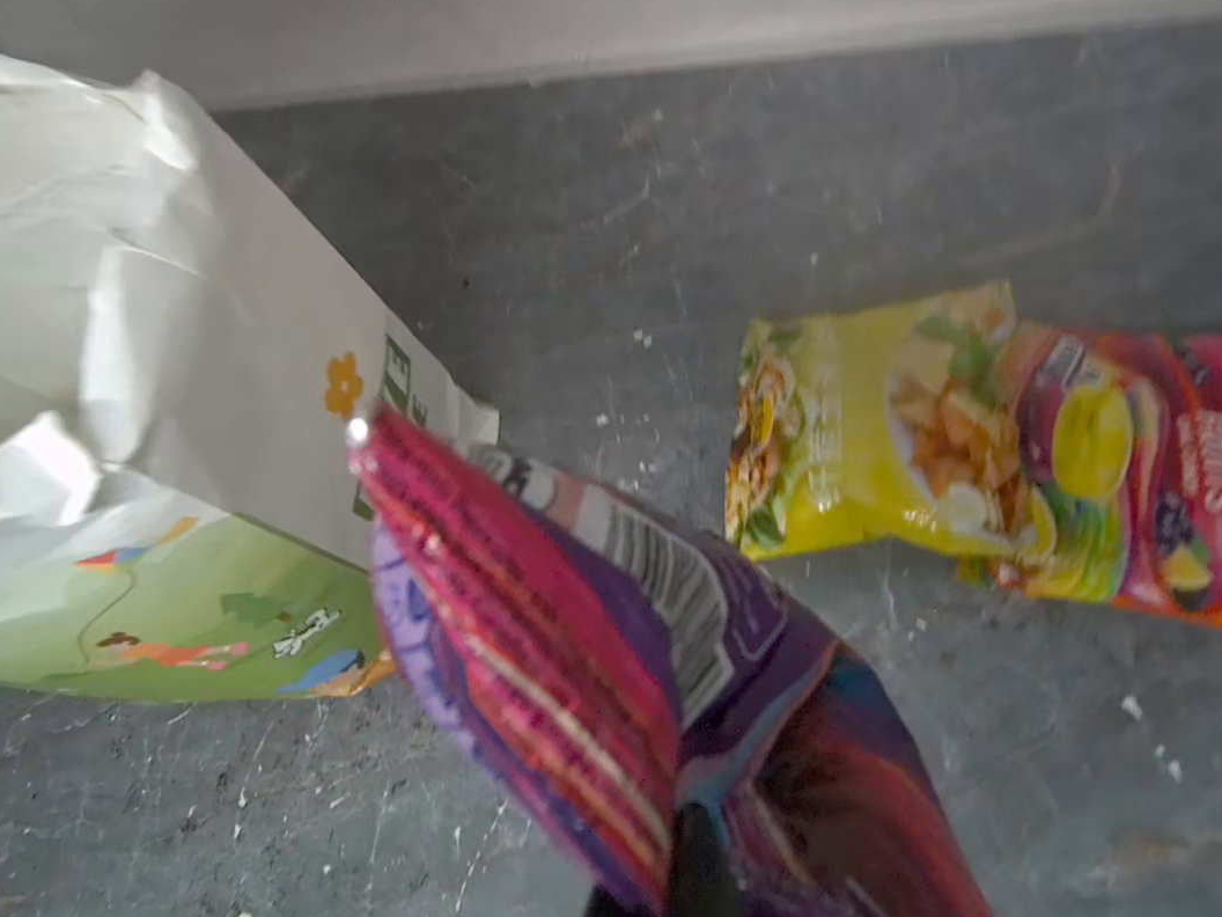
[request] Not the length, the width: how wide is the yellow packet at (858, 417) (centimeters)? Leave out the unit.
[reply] 13.0
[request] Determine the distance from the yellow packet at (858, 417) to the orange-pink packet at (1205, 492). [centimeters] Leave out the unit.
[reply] 14.0
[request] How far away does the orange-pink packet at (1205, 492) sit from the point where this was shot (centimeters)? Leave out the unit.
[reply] 31.4
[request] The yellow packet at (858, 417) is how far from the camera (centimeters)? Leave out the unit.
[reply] 35.3
